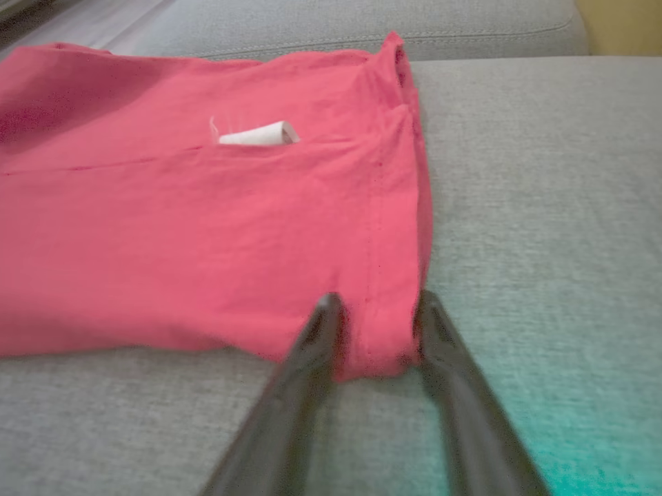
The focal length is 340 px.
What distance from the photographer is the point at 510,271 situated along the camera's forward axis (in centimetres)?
9.9

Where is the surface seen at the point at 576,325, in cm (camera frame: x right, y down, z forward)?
(6.8, 2.1, 8.4)

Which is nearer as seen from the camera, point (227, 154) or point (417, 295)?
point (417, 295)

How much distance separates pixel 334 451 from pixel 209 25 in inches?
18.44

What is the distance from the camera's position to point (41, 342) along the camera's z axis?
115 mm

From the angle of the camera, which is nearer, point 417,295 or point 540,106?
point 417,295

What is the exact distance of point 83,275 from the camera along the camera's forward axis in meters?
0.126

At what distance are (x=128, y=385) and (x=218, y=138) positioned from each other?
0.118 metres

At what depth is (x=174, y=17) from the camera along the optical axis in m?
0.445

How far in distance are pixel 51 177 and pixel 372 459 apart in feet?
0.610

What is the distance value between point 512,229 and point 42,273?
16.4 centimetres

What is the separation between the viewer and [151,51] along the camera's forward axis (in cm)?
42.5

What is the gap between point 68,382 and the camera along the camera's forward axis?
10.1cm

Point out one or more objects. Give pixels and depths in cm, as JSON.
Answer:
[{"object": "garment", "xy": [173, 241], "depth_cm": 13.0}]

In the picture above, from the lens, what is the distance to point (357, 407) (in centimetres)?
8.2

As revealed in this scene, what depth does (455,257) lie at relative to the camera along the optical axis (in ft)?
0.348

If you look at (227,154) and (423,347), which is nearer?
(423,347)

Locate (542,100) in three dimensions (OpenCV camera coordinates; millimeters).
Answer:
(106, -75, 163)
